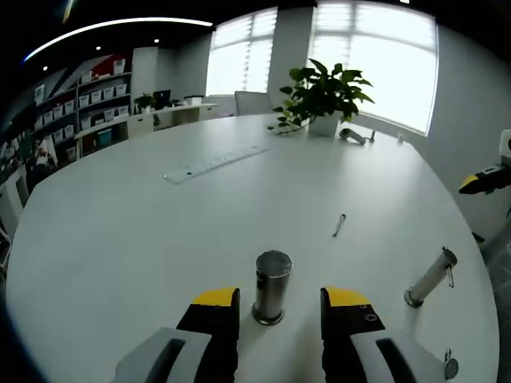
[request] For my lab report, what is the width of the bare pin at pixel x=272, y=285?
[reply] 1.7 cm.
[request] please estimate depth for the bare pin at pixel x=272, y=285
[reply] 9.6 cm.
